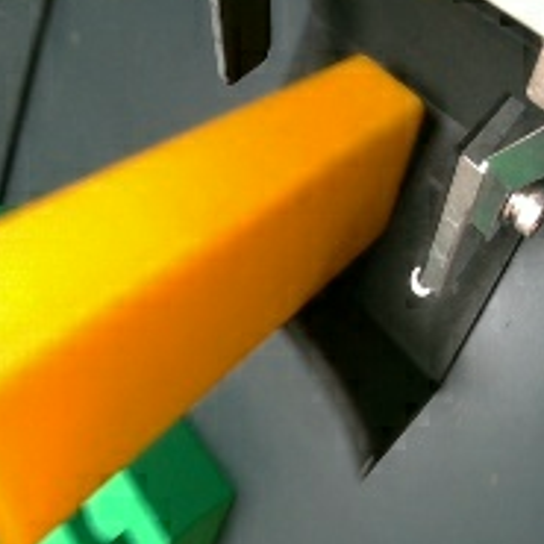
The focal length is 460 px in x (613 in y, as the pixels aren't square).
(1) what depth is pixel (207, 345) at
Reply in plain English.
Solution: The distance from the camera to pixel (207, 345) is 0.126 metres.
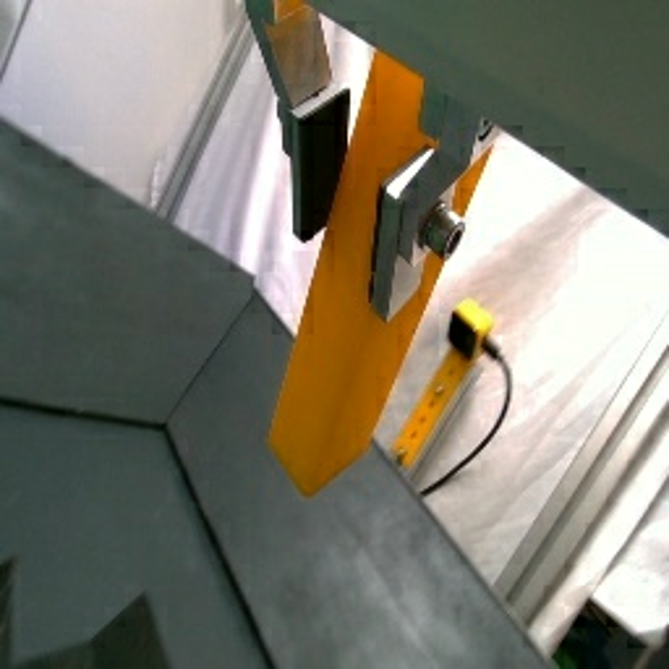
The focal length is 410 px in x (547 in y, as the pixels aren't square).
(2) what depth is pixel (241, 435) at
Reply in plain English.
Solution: The distance from the camera to pixel (241, 435) is 0.514 metres.
